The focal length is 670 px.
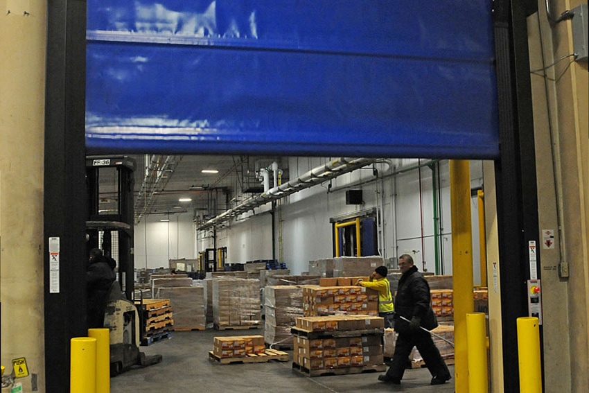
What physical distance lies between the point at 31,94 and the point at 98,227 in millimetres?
7033

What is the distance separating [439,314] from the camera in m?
13.8

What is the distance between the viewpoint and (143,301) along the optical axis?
1523 cm

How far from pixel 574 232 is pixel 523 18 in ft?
6.19

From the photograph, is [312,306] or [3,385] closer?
[3,385]

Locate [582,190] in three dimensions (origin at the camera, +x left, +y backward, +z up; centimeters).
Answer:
(-240, -559, 5)

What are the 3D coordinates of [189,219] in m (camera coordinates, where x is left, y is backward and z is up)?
(7.79, -49.81, -1.70)

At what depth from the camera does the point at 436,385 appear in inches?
412

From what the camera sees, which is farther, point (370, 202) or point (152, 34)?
point (370, 202)

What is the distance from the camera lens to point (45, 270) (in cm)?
460

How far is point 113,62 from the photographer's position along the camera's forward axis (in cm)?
497

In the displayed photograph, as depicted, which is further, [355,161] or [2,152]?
[355,161]

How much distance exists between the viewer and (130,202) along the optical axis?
12.5 m

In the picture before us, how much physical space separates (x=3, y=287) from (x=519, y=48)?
4.50 m

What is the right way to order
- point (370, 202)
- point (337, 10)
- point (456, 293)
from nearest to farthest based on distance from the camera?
1. point (337, 10)
2. point (456, 293)
3. point (370, 202)

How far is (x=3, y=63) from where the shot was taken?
15.0 ft

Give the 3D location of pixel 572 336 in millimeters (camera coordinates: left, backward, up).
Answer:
(-2352, -5688, -1186)

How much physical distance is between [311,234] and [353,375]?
53.7ft

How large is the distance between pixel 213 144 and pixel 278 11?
1.21 meters

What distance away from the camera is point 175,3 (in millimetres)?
5145

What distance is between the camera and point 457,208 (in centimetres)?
720

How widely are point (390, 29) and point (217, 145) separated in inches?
69.2

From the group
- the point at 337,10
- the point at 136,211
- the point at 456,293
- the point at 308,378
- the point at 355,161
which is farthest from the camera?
the point at 136,211
